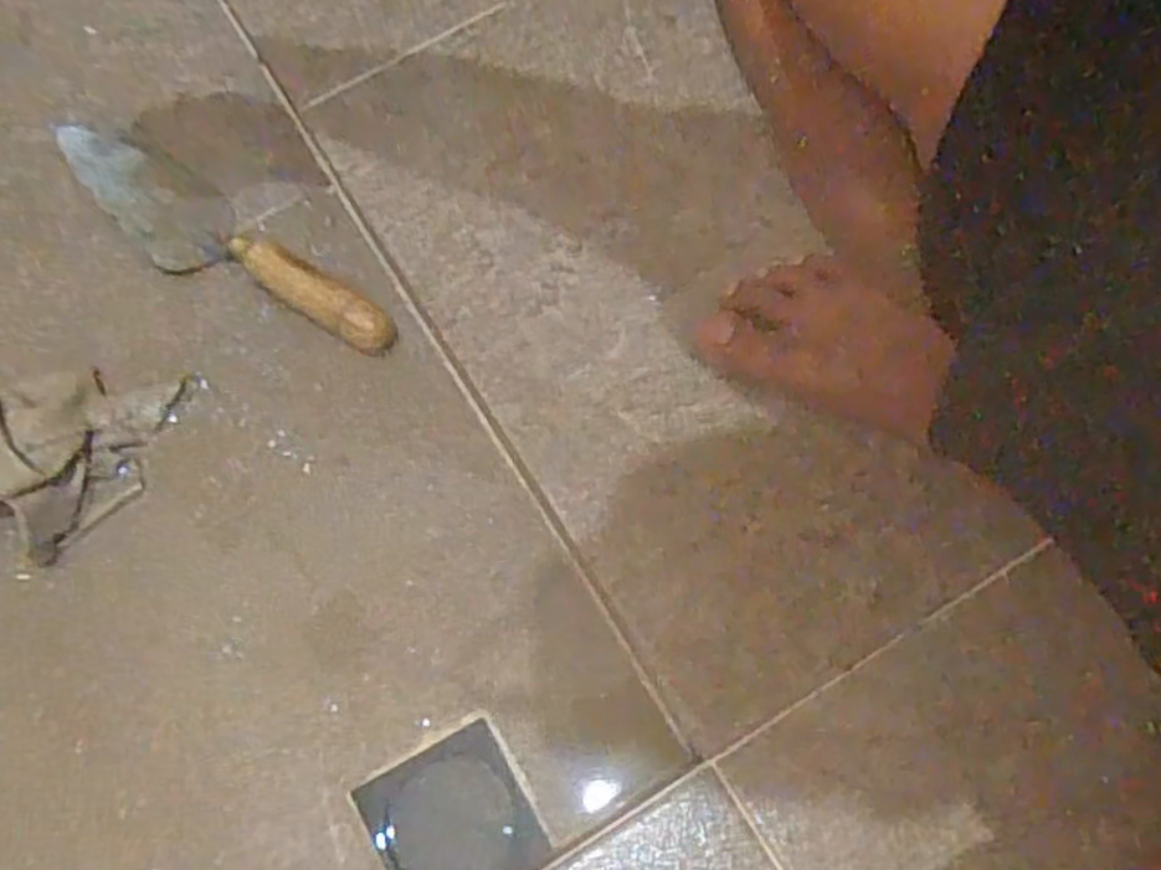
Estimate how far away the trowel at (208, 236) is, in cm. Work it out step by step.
Opposite edges: (59, 126), (373, 355)
True size ≈ 28.2 cm
Apparent size = √((373 - 59)² + (355 - 126)²) = 389 px
Focal length ≈ 940 px
Distance = focal length × true size / apparent size = 940 × 28.2 / 389 = 68.1 cm
